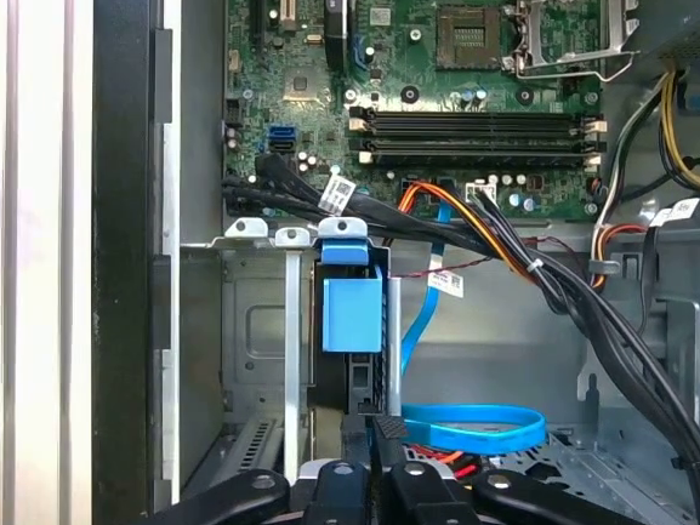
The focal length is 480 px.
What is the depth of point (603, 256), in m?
0.290
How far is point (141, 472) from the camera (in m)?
0.157
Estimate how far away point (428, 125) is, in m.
0.303
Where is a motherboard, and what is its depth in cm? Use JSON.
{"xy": [371, 72], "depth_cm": 31.2}
